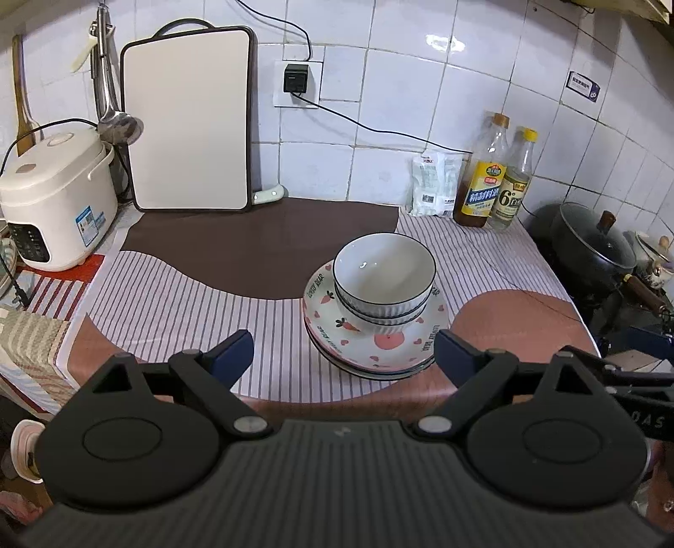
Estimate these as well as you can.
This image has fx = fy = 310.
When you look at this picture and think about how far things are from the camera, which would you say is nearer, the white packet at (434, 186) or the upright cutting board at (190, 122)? the upright cutting board
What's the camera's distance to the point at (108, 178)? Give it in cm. approximately 50.8 centimeters
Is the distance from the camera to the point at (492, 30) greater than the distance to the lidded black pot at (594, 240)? no
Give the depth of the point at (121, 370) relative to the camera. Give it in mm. approximately 77 millimeters
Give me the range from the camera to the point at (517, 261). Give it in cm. approximately 62.0 centimeters
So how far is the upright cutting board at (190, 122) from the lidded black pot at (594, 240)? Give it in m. approximately 0.886 meters
